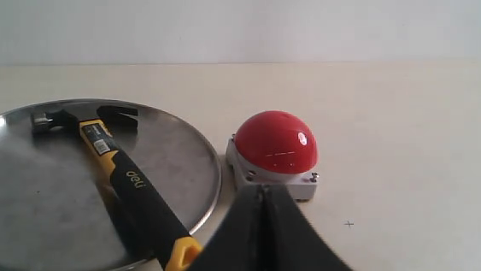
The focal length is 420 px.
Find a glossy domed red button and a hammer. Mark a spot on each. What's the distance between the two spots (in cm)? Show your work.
Glossy domed red button: pixel (274, 141), depth ≈ 44.2 cm
Hammer: pixel (174, 246), depth ≈ 31.3 cm
Gap across the image ≈ 10.3 cm
Depth gap = 44.2 - 31.3 = 12.9 cm
Total distance = √(gap across the image² + depth gap²) = √(10.3² + 12.9²) = 16.5 cm
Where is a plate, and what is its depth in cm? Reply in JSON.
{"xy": [58, 226], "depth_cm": 35.8}
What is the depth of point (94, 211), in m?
0.381
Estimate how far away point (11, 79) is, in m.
0.558
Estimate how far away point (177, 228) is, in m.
0.329
